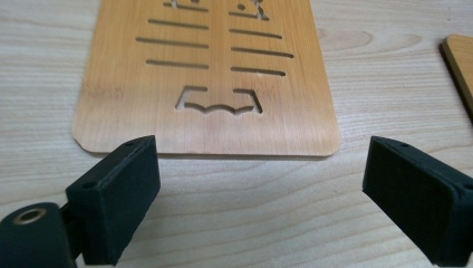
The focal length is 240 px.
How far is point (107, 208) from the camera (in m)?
0.061
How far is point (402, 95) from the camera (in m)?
0.170
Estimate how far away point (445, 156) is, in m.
0.157
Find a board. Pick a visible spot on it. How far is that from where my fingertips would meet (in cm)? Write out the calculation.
Where the fingertips would meet: pixel (257, 150), depth ≈ 11.4 cm
Board: pixel (205, 75), depth ≈ 13.9 cm
Ahead = object depth - fingertip depth = 13.9 - 11.4 = 2.5 cm
Right of the fingertips ≈ -2.7 cm
Down from the fingertips ≈ -4.1 cm
Total distance = √(ahead² + right² + down²) = √(2.5² + (-2.7)² + (-4.1)²) = 5.5 cm
